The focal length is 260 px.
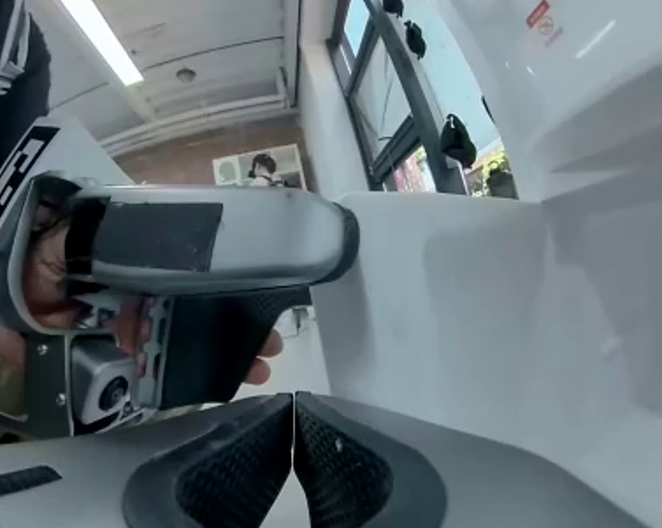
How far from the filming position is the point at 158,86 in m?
2.353

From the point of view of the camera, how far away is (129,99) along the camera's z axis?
2.149 m

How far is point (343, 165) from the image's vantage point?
2175 mm

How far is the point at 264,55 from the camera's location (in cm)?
248.9

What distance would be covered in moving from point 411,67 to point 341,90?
1.150m

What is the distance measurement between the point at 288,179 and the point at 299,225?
3.077 metres

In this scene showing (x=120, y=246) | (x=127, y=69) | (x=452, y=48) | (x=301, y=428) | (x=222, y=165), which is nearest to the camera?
(x=120, y=246)

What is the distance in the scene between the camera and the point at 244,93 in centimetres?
300.0

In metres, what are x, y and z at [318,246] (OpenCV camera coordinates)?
(-0.003, -0.004, 0.068)

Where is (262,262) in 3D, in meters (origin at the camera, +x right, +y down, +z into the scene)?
(-0.017, 0.000, 0.066)

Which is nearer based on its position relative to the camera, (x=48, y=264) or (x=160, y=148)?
(x=48, y=264)

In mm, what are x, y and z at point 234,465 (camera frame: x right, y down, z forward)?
(-29, 65, 69)

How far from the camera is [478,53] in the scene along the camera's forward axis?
24.7 centimetres

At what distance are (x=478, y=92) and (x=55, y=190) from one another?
4.340 ft

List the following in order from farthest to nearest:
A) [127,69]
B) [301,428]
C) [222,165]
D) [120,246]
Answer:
[222,165] > [127,69] > [301,428] > [120,246]

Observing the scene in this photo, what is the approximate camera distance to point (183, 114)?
8.627 ft

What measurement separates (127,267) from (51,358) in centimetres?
7.0

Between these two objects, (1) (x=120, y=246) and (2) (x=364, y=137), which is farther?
(2) (x=364, y=137)

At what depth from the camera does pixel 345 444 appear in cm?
7.4

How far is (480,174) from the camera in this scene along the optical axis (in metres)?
1.094

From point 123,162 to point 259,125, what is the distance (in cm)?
193.9

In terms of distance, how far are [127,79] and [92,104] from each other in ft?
3.064

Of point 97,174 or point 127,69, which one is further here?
point 127,69
